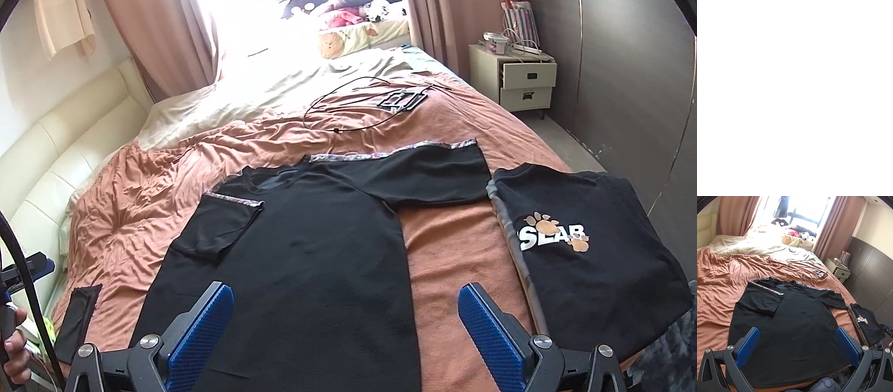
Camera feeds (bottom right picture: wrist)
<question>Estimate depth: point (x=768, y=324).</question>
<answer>0.397 m</answer>
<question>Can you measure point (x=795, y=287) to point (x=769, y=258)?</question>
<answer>0.424 m</answer>
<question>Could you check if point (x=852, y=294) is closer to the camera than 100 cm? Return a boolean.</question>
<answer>false</answer>
